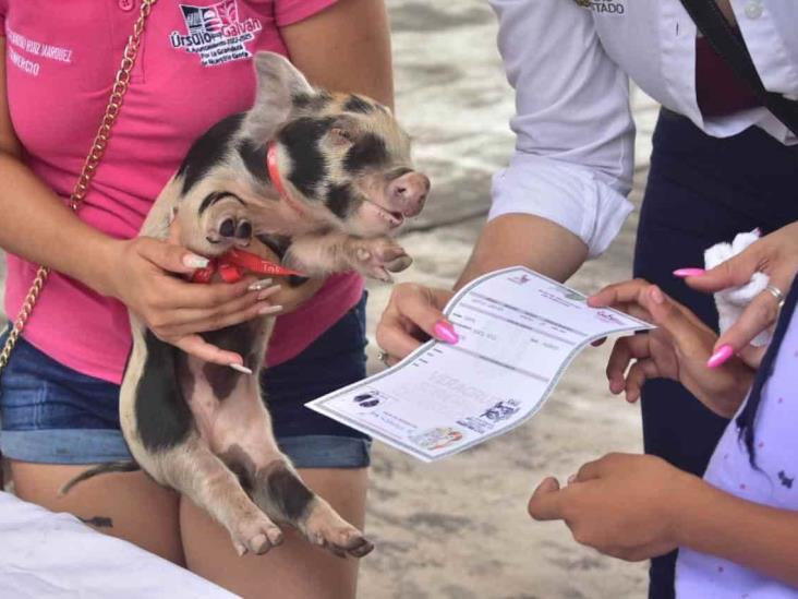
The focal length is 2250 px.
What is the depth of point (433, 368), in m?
2.128
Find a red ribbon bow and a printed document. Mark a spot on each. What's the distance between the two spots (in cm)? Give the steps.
Red ribbon bow: pixel (248, 259), depth ≈ 228.1 cm
Printed document: pixel (476, 368), depth ≈ 211.9 cm
Difference in the image plane ≈ 25.0 cm
Depth difference = 228.1 - 211.9 = 16.2 cm
Total distance = √(difference in the image plane² + depth difference²) = √(25.0² + 16.2²) = 29.8 cm
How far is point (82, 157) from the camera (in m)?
2.504
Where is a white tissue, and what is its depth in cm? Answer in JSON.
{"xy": [740, 294], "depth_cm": 208.8}
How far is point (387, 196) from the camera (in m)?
2.185
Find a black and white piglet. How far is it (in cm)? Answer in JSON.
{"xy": [313, 236], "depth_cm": 232.4}
